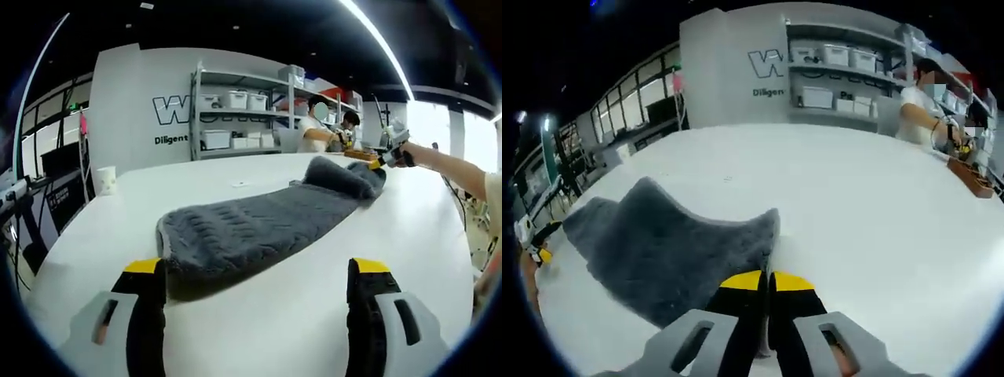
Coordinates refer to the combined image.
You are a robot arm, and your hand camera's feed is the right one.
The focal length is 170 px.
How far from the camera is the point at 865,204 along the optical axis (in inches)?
10.20

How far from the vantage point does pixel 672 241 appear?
20.1cm

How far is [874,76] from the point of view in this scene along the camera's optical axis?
112.4cm

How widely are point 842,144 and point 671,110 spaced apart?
349.2cm

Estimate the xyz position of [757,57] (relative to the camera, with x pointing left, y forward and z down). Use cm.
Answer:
(5.4, 179.0, -201.2)

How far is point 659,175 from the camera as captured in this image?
16.29 inches

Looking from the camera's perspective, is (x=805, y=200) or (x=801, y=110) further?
(x=801, y=110)

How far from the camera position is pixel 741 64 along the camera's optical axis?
1.883m

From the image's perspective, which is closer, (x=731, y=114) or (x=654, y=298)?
(x=654, y=298)

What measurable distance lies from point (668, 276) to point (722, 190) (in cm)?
20.4

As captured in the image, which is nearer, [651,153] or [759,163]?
[759,163]

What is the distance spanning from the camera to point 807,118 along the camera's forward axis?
83.41 inches

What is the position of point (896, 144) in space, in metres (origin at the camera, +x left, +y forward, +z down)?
(-0.631, 0.557, -0.240)

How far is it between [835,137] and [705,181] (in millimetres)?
515

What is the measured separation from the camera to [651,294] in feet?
0.430

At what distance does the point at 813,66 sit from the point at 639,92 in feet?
13.903

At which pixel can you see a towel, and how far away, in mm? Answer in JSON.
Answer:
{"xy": [667, 243], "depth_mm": 197}

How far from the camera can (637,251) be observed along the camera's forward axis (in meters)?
0.180
